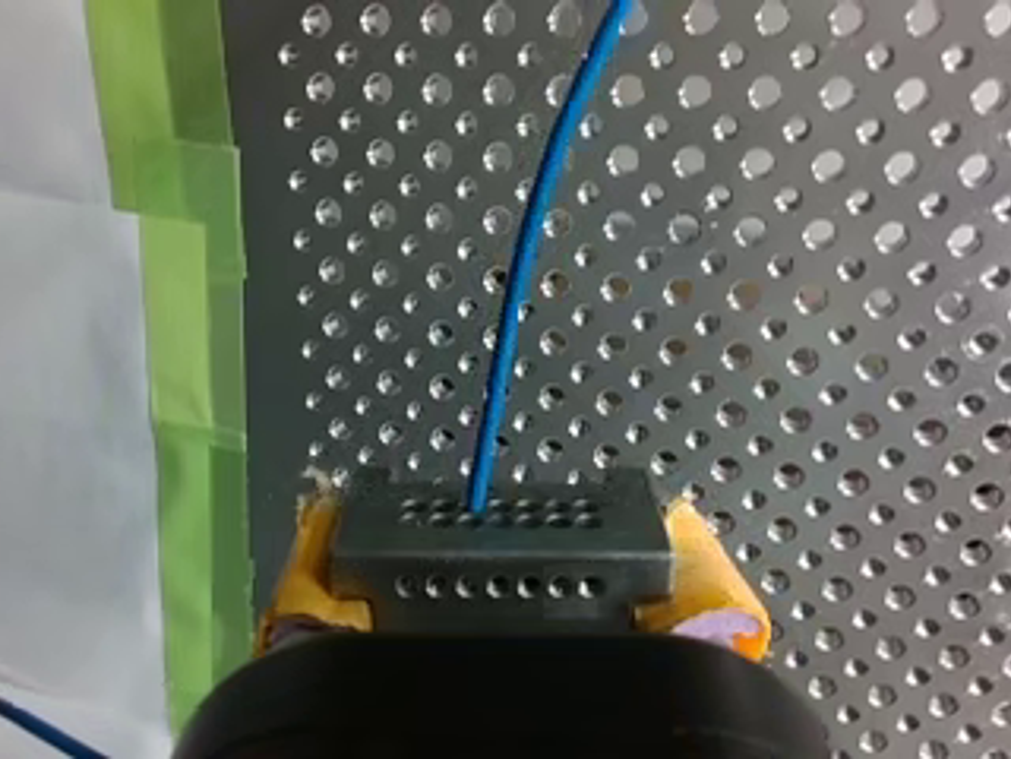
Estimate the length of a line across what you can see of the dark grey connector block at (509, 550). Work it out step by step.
Real size ~ 4.4 cm
Endpoints: (333, 550), (668, 550)
Apparent size = 668 - 333 = 335 px
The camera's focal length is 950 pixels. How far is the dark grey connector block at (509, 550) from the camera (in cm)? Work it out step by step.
Distance from the camera = focal length * real size / apparent size = 950 * 4.4 / 335 = 12.5 cm
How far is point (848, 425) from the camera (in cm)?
30.7
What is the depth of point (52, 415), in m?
0.396
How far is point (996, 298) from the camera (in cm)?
28.2
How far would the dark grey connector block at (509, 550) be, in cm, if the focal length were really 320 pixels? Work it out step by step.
Distance from the camera = focal length * real size / apparent size = 320 * 4.4 / 335 = 4.2 cm
